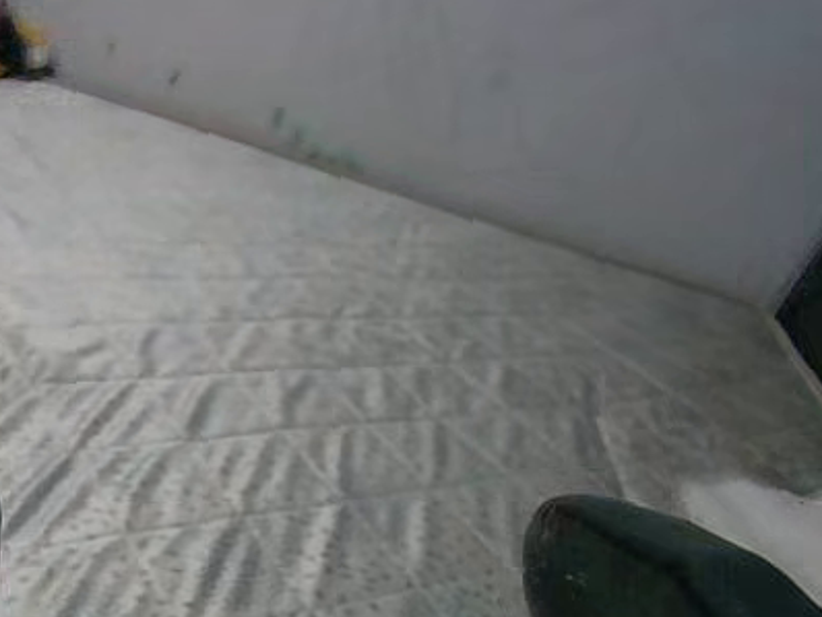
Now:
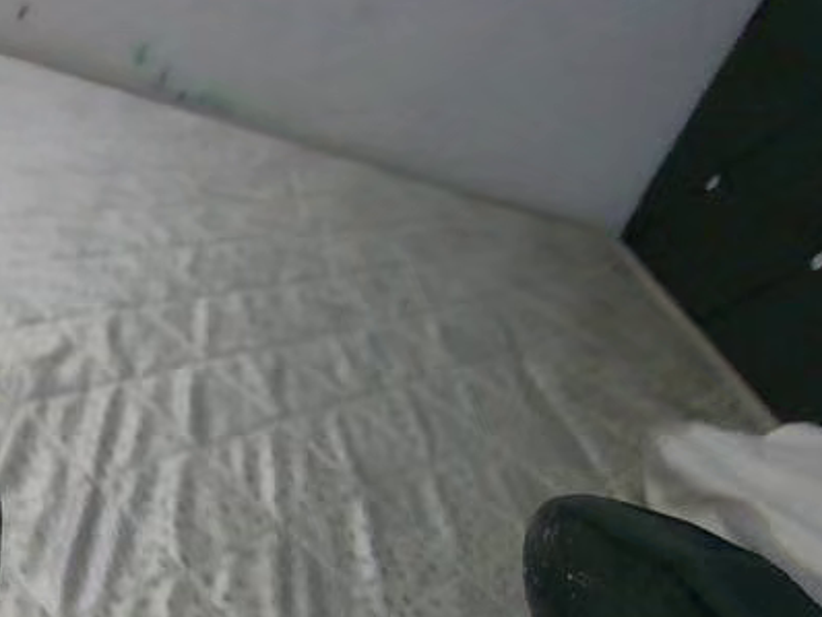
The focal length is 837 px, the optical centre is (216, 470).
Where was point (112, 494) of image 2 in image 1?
[84, 463]
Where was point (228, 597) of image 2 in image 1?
[154, 561]
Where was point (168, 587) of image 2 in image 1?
[101, 543]
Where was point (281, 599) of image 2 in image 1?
[207, 573]
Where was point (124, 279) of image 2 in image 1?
[182, 299]
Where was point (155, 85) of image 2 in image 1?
[290, 145]
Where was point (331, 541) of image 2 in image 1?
[284, 536]
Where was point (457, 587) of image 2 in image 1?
[405, 598]
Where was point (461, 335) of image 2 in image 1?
[527, 382]
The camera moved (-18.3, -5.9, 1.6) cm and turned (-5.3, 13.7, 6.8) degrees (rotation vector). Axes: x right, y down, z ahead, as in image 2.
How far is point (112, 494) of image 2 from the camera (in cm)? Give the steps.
Match in image 1: (84, 463)
Lens distortion: small
Without the rotation = (84, 463) rotated by (5.3, -13.7, -6.8) degrees = (-139, 411)
Parallax in x = -139 − 112 = -251 px
Pixels from centre = -139 − 216 = -355 px
Depth = (focal length × move right − pixels from centre × move ahead) / parallax = (837 × (-18.3) − (-355) × 1.6) / (-251) = (-15317.1 − (-568)) / (-251) = -14749.1 / (-251) = 58.8 cm
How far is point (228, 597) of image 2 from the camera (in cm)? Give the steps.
Match in image 1: (154, 561)
Lens distortion: small
Without the rotation = (154, 561) rotated by (5.3, -13.7, -6.8) degrees = (-46, 505)
Parallax in x = -46 − 228 = -274 px
Pixels from centre = -46 − 216 = -262 px
Depth = (focal length × move right − pixels from centre × move ahead) / parallax = (837 × (-18.3) − (-262) × 1.6) / (-274) = (-15317.1 − (-419.2)) / (-274) = -14897.9 / (-274) = 54.4 cm
